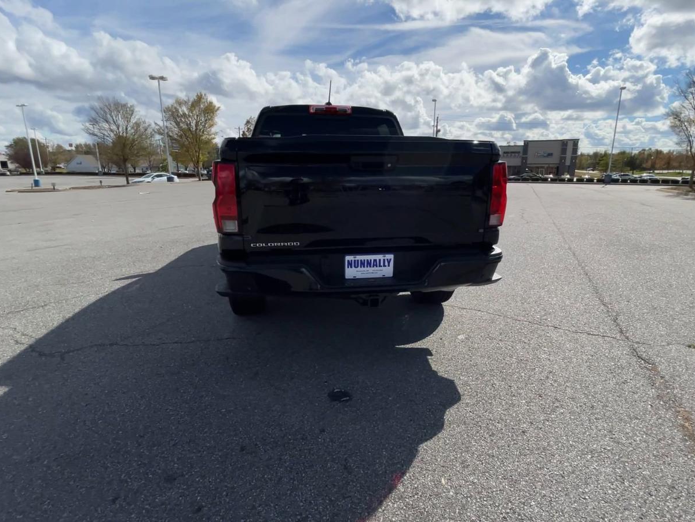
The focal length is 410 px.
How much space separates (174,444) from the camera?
2349 mm

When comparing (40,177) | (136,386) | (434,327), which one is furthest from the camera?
(40,177)

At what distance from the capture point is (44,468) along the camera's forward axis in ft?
7.10

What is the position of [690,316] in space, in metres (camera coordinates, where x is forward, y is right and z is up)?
(4.35, 3.62, -0.59)

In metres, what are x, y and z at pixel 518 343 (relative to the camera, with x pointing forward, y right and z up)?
(3.67, 1.52, -0.73)

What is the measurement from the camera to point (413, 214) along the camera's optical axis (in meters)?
3.00

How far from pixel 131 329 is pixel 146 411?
1541 mm

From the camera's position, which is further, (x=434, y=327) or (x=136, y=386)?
(x=434, y=327)

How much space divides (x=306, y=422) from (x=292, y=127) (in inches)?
137

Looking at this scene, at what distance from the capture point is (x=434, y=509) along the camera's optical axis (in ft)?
6.36

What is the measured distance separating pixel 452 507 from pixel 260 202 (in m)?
2.08

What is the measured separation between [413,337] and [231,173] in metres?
2.16

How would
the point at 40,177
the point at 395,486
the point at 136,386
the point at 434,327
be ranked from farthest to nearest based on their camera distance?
the point at 40,177
the point at 434,327
the point at 136,386
the point at 395,486

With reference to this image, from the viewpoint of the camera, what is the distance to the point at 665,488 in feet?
6.72

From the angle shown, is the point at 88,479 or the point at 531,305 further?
the point at 531,305

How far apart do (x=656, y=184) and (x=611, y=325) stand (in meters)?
54.5

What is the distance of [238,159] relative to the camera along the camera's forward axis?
2708 millimetres

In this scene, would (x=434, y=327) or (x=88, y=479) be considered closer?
(x=88, y=479)

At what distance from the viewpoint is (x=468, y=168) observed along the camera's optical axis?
9.87 feet

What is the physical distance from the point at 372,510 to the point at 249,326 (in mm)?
2398

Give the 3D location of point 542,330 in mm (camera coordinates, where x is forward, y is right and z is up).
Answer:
(3956, 1876, -667)

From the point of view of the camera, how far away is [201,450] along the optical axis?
2.29 metres

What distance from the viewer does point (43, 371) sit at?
3.18 metres
